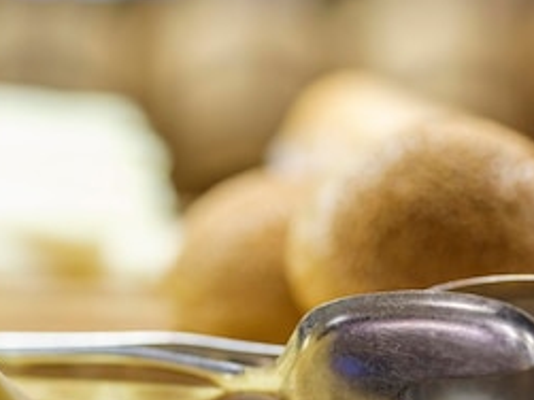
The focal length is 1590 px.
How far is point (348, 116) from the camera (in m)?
1.020
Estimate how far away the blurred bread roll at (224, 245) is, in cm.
74.5
